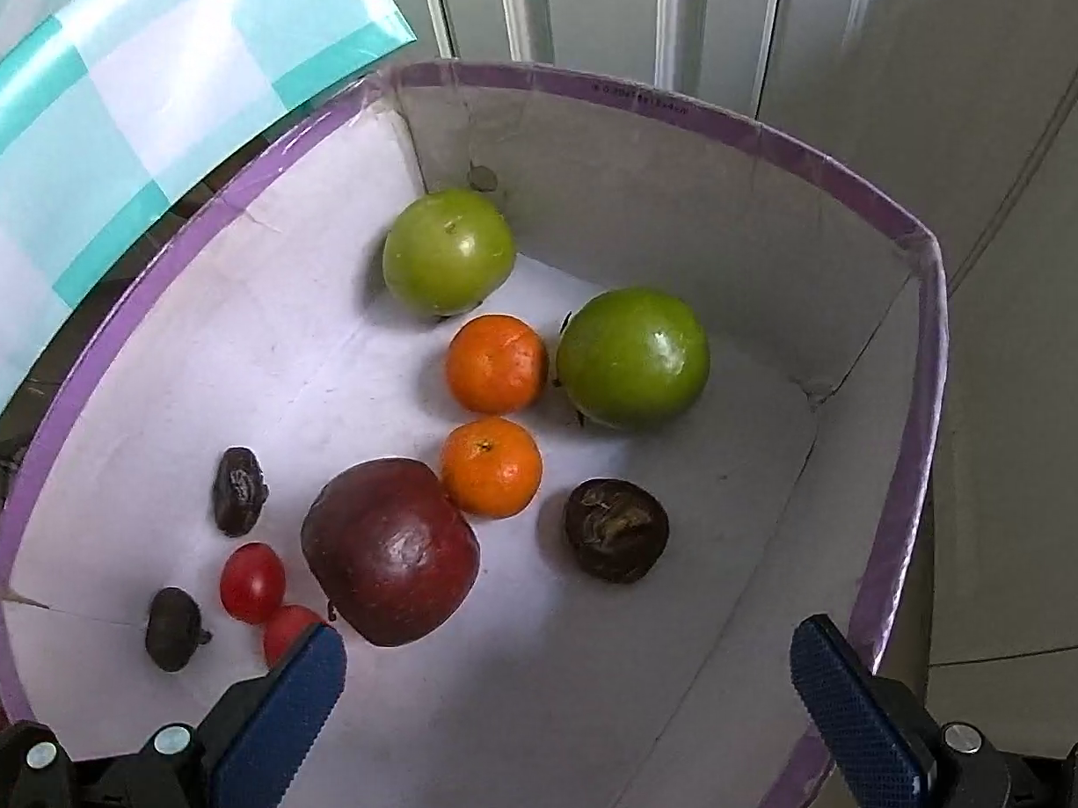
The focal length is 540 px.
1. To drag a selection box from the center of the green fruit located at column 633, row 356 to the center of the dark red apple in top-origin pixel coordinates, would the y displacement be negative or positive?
positive
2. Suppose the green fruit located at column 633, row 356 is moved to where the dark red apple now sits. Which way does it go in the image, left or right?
left
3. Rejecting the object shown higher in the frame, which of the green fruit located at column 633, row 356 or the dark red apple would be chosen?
the dark red apple
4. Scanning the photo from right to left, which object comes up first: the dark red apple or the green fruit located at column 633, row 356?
the green fruit
